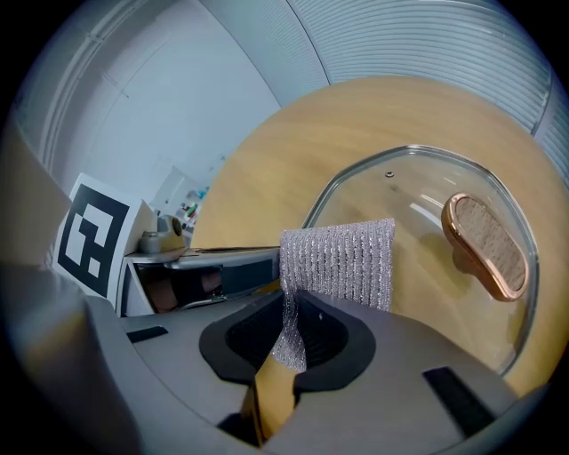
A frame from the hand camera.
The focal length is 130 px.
So how far away from us is the spot at column 249, row 219 in this picture? Answer in metres. Just the number. -> 0.226
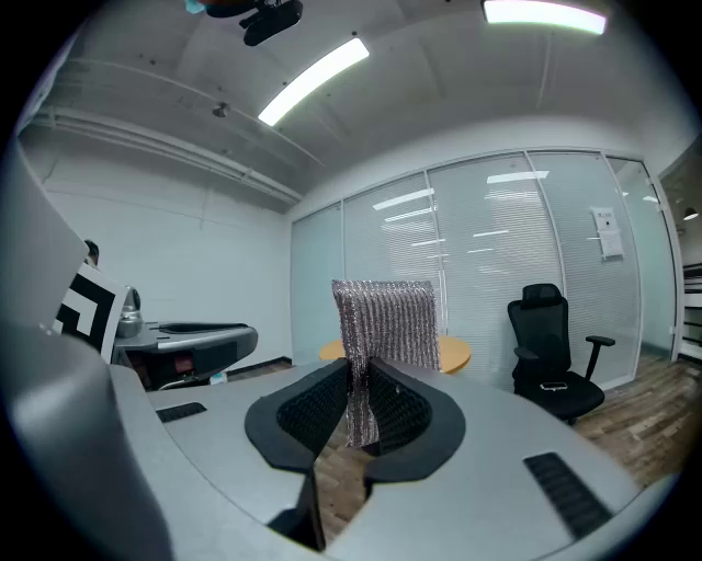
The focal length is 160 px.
So how far away from us is the spot at column 384, row 261 in this picture? Answer in metres. Just the number. -> 1.648
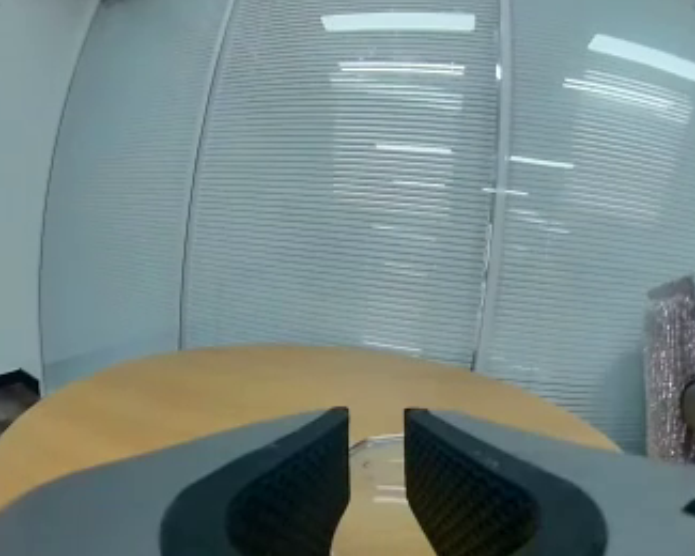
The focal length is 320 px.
So how far away from us is the spot at column 88, row 255 in this picture? Answer in metres. Just the number. -> 1.259
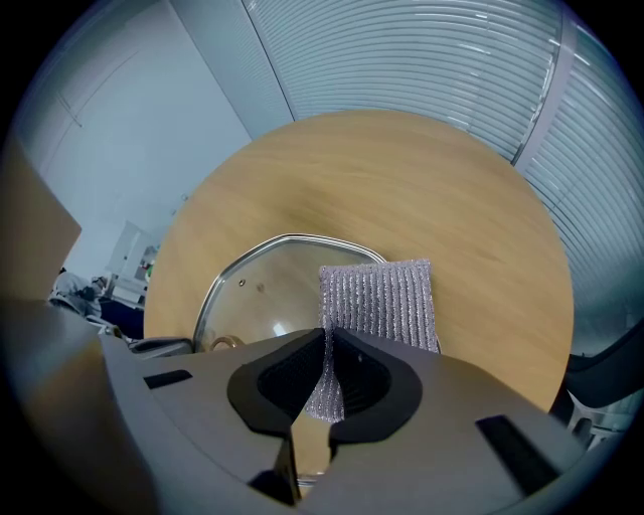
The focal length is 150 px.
So how far away from us is the spot at column 410, row 255 in this picture? Answer in metres. Just the number. -> 0.159
